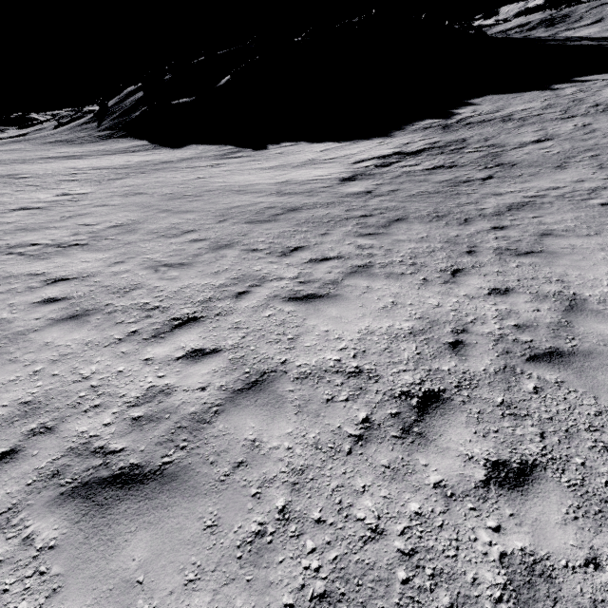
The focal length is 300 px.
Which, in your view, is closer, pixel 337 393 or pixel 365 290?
pixel 337 393

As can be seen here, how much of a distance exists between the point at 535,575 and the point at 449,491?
757 millimetres

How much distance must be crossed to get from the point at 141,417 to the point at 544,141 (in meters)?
25.1

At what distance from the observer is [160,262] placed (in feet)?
26.4

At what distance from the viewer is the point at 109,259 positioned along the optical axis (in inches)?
326

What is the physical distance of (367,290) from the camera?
6.43 metres

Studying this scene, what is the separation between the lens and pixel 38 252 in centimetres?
914

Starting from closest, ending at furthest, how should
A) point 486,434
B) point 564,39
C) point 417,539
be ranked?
point 417,539, point 486,434, point 564,39

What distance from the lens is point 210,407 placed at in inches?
149

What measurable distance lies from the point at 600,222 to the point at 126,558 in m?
13.0

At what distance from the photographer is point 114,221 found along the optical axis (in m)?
11.7

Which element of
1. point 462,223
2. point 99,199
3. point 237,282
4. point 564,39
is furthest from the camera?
point 564,39

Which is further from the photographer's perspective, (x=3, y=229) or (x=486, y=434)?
(x=3, y=229)

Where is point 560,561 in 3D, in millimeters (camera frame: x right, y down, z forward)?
(2095, 2103, 2479)

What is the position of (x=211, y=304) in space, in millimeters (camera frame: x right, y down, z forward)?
(-1839, 9, 6035)

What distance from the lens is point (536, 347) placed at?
4.71 m

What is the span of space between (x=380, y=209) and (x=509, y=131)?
58.4ft

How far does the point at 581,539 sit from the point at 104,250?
11.1 metres

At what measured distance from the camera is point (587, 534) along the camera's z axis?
2.64m

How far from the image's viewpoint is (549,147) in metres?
17.3

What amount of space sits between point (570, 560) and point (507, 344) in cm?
291

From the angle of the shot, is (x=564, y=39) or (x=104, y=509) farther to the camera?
(x=564, y=39)

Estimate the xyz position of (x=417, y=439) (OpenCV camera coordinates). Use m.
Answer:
(1.27, 1.52, 3.41)
